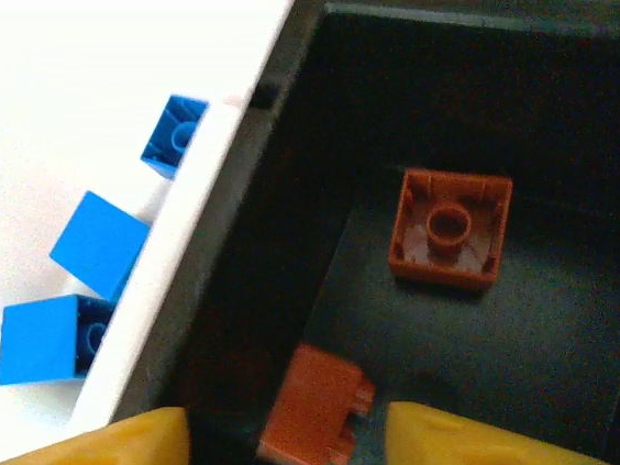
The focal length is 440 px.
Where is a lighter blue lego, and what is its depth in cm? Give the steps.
Location: (52, 335)
Opposite edges: (52, 298), (58, 380)
Apparent span = √((58 - 52)² + (380 - 298)²) = 82 px
Actual span ≈ 3.1 cm
Depth = focal length × actual span / apparent span = 440 × 3.1 / 82 = 16.6 cm
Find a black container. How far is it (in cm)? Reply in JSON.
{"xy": [375, 88], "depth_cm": 11.7}
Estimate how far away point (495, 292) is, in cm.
14.3
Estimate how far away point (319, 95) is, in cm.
10.8
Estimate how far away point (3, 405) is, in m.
0.172
